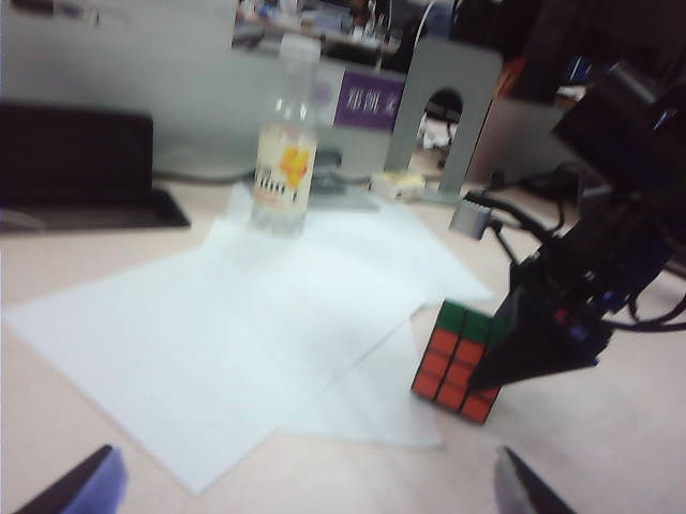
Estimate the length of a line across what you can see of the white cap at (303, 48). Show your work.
Real span ≈ 3.9 cm
Endpoints: (281, 45), (319, 50)
Span in pixels = √((319 - 281)² + (50 - 45)²) = 38 px
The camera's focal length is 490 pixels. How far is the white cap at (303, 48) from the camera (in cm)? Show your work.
Depth = focal length × real span / span in pixels = 490 × 3.9 / 38 = 50.3 cm
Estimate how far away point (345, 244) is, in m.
0.60
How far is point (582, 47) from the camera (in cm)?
101.2
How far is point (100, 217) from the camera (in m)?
0.52
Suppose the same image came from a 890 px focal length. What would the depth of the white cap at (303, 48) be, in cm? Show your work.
Depth = focal length × real span / span in pixels = 890 × 3.9 / 38 = 91.3 cm
